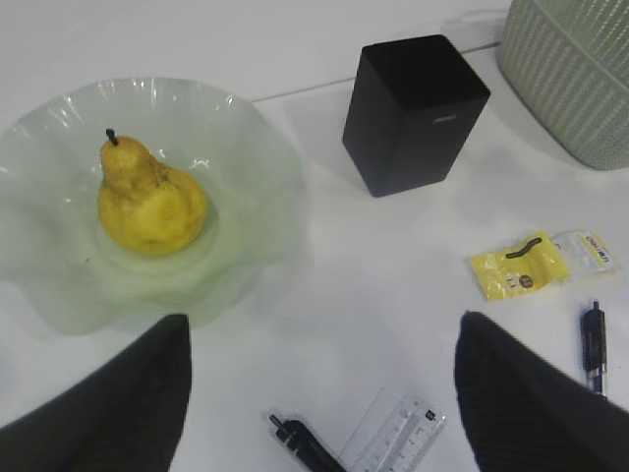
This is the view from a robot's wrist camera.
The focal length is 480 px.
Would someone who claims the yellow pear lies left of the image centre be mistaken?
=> no
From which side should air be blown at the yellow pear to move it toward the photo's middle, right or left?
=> left
